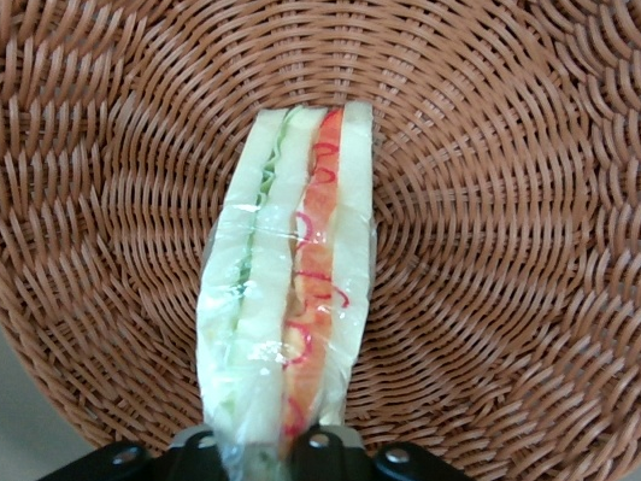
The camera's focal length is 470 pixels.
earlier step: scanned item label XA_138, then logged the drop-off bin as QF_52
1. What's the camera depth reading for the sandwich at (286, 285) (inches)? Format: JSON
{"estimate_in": 5.6}
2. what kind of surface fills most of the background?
it's a brown woven surface with strands curving around in rings.
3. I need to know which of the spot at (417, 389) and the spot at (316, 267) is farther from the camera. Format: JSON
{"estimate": "spot at (417, 389)"}
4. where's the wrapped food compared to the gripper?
the sandwich is at the gripper, with its lower end between the two black fingers.
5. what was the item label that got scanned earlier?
the scanned item label was XA_138.
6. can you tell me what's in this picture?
a wrapped sandwich with white bread and green and orange-red fillings sits against brown wicker, with black gripper parts at the bottom edge.
